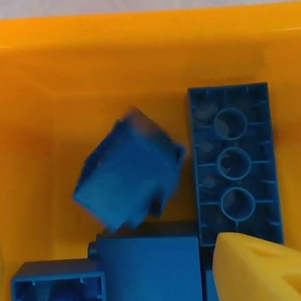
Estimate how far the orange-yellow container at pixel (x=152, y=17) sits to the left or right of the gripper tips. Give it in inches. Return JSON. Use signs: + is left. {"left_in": -0.5}
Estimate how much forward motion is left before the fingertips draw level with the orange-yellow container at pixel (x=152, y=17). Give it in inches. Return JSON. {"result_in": 1.6}
